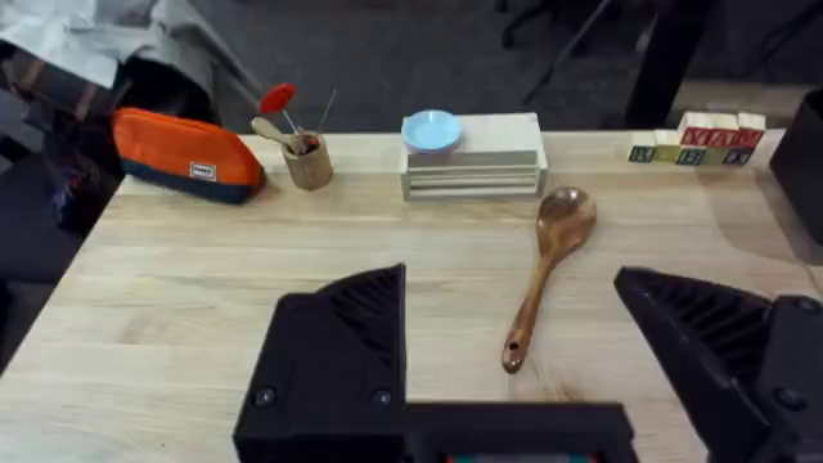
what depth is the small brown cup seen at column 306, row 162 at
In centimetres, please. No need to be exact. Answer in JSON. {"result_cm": 63}
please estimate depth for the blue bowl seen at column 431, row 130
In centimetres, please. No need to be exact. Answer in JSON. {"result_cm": 61}
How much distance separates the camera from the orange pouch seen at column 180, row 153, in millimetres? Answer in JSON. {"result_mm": 633}
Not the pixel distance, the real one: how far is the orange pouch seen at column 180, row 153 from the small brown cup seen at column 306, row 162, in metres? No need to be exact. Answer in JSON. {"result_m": 0.17}
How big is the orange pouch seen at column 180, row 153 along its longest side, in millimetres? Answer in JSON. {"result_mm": 232}
